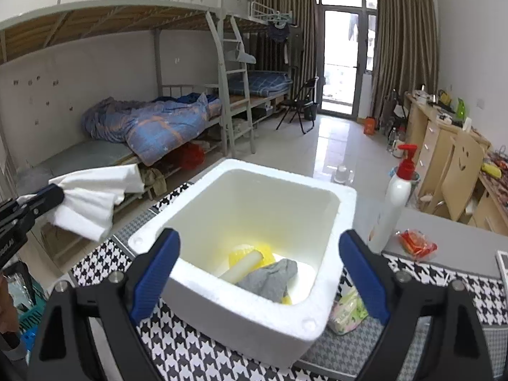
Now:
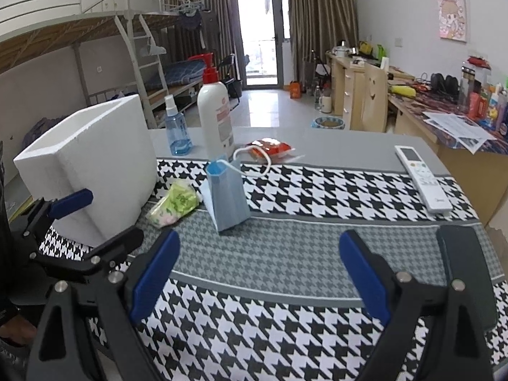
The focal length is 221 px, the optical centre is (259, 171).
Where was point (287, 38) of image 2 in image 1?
[369, 70]
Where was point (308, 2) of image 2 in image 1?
[394, 37]
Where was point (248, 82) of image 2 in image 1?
[323, 106]
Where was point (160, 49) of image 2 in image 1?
[249, 58]
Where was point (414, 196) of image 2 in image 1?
[503, 303]
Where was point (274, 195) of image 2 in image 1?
hidden
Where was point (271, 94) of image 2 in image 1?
[344, 124]
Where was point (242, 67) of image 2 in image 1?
[320, 90]
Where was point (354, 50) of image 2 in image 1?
[434, 98]
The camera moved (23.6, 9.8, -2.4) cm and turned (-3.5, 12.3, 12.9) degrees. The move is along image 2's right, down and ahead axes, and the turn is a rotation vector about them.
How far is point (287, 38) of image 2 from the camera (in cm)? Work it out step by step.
Same point in image 1: (369, 70)
Lens distortion: too large to triangulate
Depth ≈ 328.4 cm
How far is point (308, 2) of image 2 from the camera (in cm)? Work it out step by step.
Same point in image 1: (394, 37)
Lens distortion: too large to triangulate
Depth ≈ 270.5 cm
